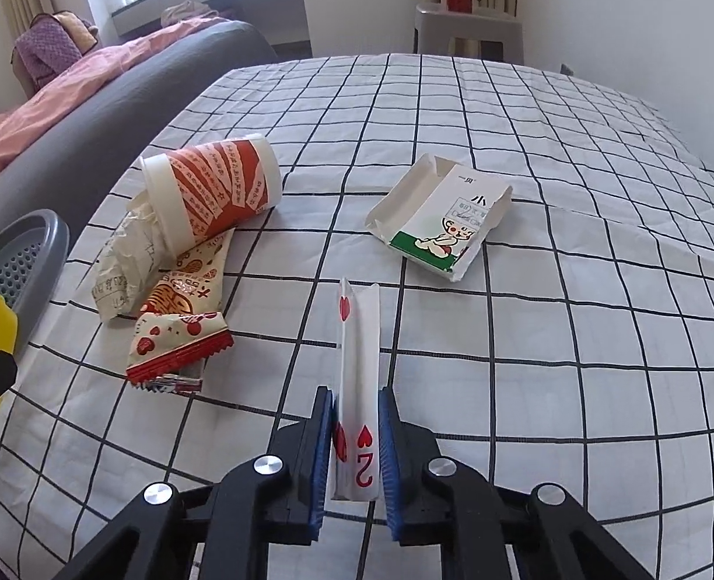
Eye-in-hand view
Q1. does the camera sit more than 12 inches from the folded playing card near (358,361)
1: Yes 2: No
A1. 2

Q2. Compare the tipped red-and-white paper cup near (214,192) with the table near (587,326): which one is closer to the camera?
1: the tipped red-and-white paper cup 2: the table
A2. 2

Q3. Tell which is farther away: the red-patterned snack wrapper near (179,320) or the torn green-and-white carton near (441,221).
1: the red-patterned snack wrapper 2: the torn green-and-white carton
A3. 2

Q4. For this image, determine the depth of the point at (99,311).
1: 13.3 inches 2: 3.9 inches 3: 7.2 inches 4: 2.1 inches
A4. 3

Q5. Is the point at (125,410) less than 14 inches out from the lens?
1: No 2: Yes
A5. 2

